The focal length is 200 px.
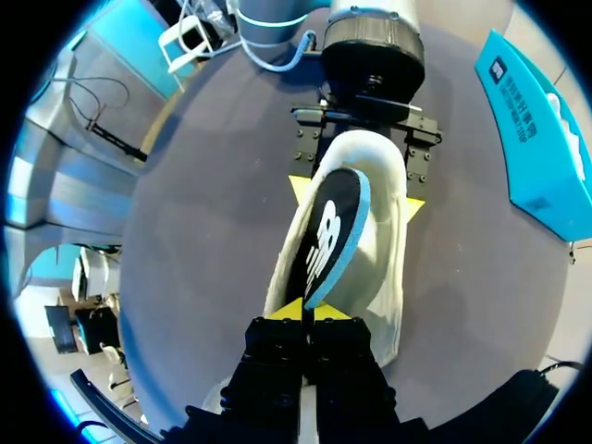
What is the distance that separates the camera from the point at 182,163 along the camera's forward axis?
0.252 meters

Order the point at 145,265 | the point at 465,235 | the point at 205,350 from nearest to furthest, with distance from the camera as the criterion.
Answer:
1. the point at 465,235
2. the point at 205,350
3. the point at 145,265

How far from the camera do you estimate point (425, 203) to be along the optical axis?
19.0 centimetres

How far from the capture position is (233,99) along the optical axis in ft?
0.843

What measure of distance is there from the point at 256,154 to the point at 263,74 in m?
0.179

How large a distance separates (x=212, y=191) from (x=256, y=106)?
142 mm

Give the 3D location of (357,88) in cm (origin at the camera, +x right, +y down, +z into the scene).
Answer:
(3.5, -10.2, 11.3)

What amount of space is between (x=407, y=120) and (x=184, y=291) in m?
0.321

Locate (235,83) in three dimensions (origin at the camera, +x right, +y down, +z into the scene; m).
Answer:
(-0.134, -0.263, 0.265)

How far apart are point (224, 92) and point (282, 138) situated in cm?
17.9

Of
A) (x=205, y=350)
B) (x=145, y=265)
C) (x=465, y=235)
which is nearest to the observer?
(x=465, y=235)

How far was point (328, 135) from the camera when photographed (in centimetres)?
21.9

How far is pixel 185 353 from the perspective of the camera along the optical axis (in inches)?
8.18

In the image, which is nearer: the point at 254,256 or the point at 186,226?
the point at 254,256

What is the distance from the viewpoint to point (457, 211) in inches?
7.18

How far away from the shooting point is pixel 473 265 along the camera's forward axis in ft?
0.557

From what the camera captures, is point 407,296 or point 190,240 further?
point 190,240

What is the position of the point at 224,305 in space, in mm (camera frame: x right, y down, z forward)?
(-104, 95, 209)

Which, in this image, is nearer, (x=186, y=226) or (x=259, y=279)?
(x=259, y=279)

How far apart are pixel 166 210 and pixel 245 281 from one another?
0.577 ft

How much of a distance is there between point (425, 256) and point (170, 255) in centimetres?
33.3

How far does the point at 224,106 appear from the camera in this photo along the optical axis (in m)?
0.257

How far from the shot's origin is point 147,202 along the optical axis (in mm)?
256
